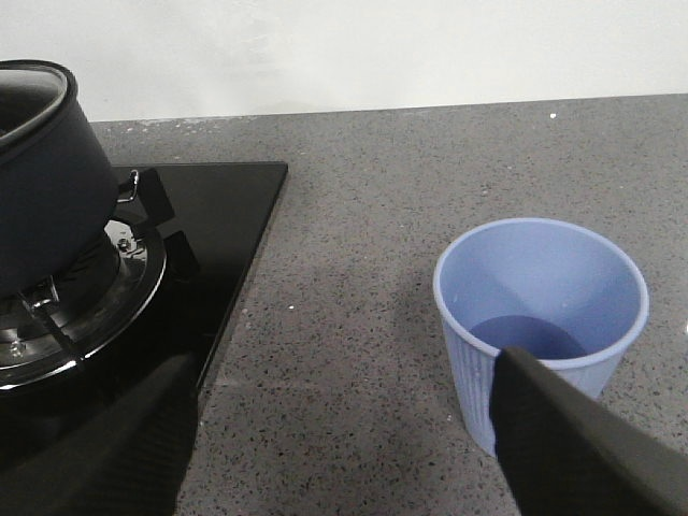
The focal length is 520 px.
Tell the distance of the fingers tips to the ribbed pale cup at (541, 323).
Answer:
0.184 m
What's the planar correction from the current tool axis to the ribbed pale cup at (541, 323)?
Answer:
right: 0.101 m, then down: 0.061 m
